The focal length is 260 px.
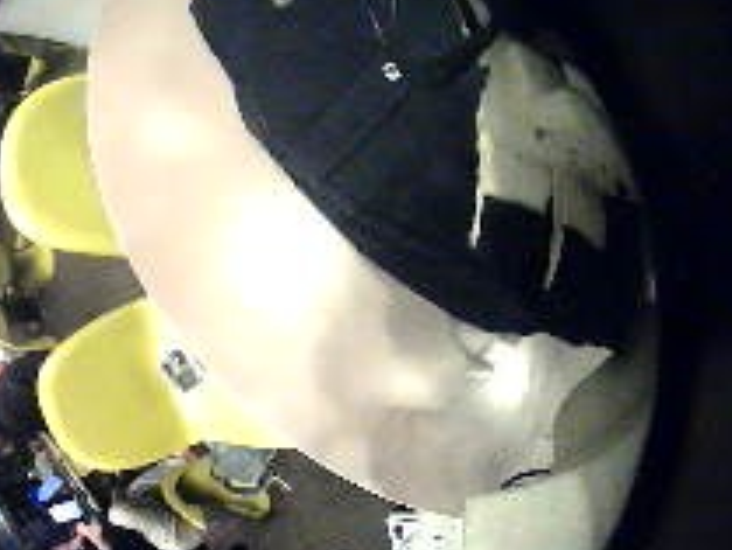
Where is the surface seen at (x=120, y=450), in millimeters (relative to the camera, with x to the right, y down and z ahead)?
(-566, 468, 368)

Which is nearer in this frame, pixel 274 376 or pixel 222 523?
pixel 274 376

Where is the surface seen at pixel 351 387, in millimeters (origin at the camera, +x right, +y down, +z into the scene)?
(-5, 84, 203)

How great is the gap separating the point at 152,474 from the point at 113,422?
869 mm

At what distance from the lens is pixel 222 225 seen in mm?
200

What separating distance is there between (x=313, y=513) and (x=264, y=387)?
1490 mm

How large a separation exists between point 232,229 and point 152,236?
10.4 cm

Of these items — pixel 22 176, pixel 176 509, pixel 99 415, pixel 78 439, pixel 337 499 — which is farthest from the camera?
pixel 337 499

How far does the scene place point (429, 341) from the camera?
0.194 m

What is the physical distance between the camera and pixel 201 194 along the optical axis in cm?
19.9

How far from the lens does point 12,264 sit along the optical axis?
2.549ft

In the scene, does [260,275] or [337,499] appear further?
[337,499]

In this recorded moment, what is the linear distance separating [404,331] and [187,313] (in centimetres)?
19.5

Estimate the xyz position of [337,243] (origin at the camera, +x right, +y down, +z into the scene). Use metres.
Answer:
(-0.019, -0.022, 0.193)

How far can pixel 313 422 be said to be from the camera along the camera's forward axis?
21.0 cm

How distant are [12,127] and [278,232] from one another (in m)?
0.574

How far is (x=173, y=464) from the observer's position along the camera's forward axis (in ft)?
3.120

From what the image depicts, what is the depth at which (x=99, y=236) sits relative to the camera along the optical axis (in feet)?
0.920

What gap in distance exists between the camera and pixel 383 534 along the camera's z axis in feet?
3.632

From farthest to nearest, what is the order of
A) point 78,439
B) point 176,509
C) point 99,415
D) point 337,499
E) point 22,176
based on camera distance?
point 337,499
point 176,509
point 99,415
point 78,439
point 22,176

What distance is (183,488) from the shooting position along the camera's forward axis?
2.829 ft

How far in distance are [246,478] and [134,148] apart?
53.28 inches

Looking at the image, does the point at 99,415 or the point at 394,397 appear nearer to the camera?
the point at 394,397
